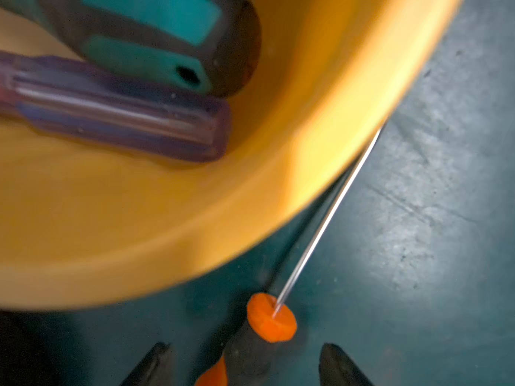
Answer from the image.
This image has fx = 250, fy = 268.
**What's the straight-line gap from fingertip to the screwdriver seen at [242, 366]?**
0.7 centimeters

